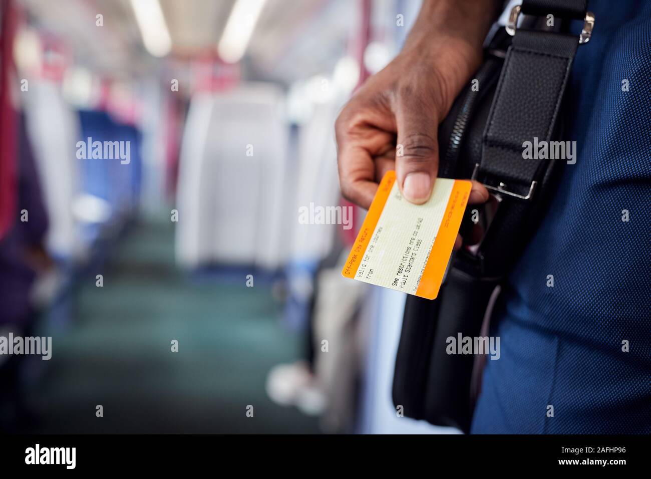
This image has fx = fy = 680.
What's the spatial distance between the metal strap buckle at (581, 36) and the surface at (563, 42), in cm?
1.1 centimetres
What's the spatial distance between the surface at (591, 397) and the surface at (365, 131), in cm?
21.5 centimetres
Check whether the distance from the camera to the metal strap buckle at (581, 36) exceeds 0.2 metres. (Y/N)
Y
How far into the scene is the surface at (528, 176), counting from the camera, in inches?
15.9 inches
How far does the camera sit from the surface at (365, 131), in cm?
44.5 centimetres
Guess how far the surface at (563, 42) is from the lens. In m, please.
0.411 metres
